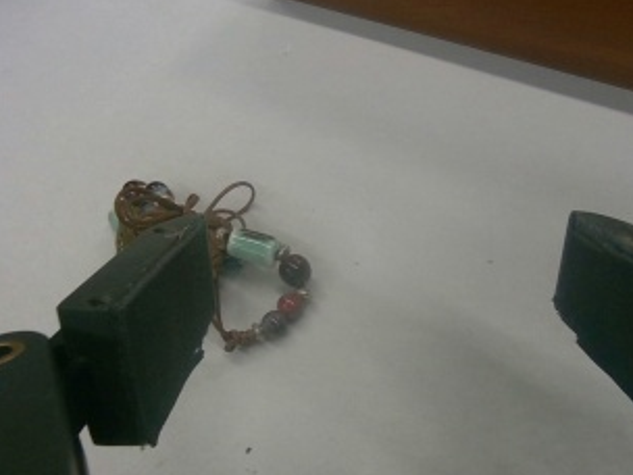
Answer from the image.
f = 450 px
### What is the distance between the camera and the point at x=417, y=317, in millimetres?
134

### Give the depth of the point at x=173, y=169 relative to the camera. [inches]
7.3

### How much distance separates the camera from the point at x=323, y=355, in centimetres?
13.4

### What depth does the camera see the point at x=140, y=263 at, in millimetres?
77

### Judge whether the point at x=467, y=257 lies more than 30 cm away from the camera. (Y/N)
N

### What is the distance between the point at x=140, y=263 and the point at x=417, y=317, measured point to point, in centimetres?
8.5

